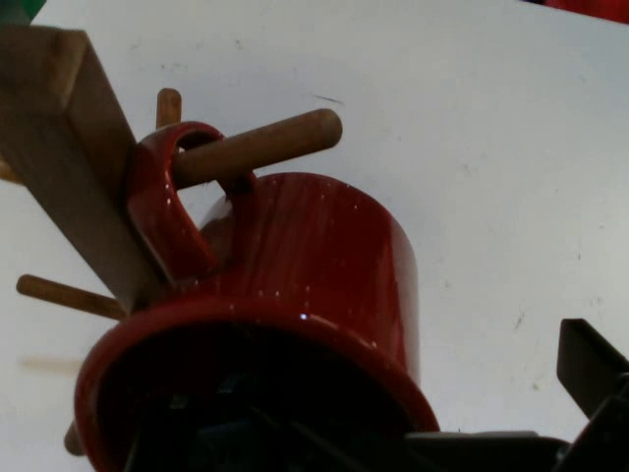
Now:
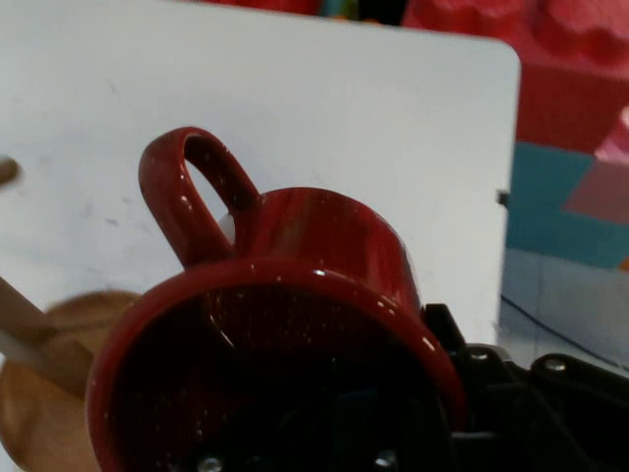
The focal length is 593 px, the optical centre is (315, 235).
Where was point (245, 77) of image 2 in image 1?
[386, 49]
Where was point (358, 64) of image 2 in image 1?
[514, 46]
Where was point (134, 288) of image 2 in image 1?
hidden
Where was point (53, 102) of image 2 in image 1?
[176, 57]
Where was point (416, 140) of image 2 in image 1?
[581, 139]
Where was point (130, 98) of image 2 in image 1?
[259, 61]
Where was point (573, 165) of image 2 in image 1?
out of view
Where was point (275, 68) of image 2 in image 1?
[420, 42]
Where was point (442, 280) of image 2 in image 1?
[611, 305]
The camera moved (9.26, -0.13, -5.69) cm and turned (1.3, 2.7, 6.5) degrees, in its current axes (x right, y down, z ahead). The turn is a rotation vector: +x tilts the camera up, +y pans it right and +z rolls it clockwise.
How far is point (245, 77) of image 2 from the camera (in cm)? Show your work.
Match in image 1: (386, 49)
Lens distortion: small
Corrected for the turn = (386, 49) rotated by (-1.3, -2.7, -6.5) degrees = (337, 59)
Disparity in x = 337 - 245 = 92 px
Pixels from centre = 337 - 315 = 22 px
Depth = (focal length * move right - pixels from centre * move ahead) / disparity = (593 * 9.26 - 22 * (-5.69)) / 92 = (5491.18 - (-125.18)) / 92 = 5616.36 / 92 = 61.0 cm
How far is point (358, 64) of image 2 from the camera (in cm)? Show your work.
Match in image 1: (514, 46)
Lens distortion: small
Corrected for the turn = (514, 46) rotated by (-1.3, -2.7, -6.5) degrees = (461, 44)
Disparity in x = 461 - 358 = 103 px
Pixels from centre = 461 - 315 = 146 px
Depth = (focal length * move right - pixels from centre * move ahead) / disparity = (593 * 9.26 - 146 * (-5.69)) / 103 = (5491.18 - (-830.74)) / 103 = 6321.92 / 103 = 61.4 cm
